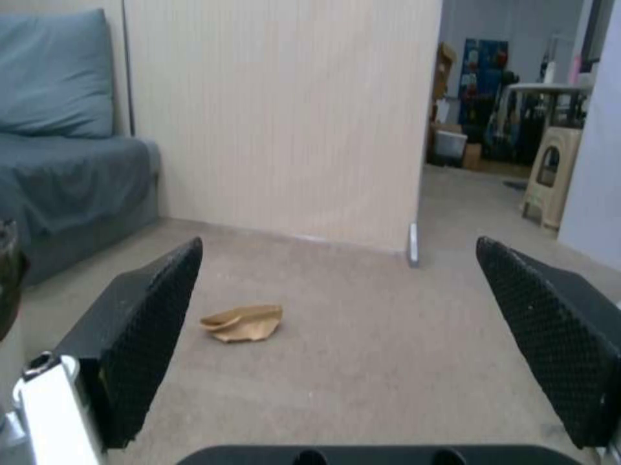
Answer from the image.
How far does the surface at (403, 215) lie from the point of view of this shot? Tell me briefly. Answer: 1.36 m.
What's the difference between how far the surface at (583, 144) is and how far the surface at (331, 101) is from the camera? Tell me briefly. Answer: Just about 0.30 m.
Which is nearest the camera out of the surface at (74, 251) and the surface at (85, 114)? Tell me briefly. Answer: Should be the surface at (74, 251).
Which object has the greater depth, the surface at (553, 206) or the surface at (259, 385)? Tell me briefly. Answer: The surface at (553, 206), I'd say.
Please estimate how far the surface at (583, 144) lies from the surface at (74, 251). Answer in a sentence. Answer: It comes to 2.32 m.
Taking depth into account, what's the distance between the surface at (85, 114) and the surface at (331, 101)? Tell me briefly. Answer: Close to 1.01 m.
